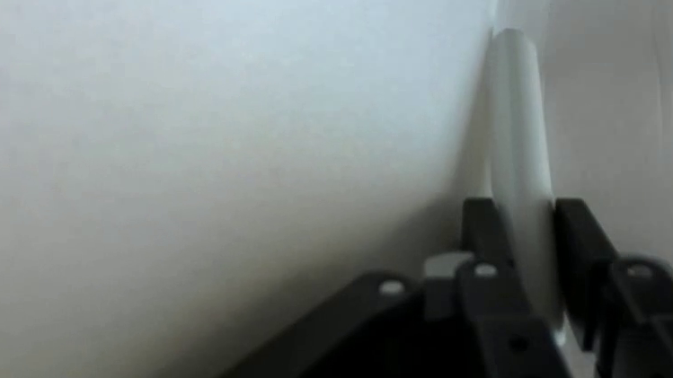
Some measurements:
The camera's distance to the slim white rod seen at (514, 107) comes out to 7 inches.
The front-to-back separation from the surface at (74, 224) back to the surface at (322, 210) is 1 inch.
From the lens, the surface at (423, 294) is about 5 inches away.
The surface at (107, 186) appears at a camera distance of 4 inches.
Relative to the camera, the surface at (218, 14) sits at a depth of 5 inches.
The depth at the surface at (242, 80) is 5 inches.
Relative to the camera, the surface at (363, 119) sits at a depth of 6 inches.
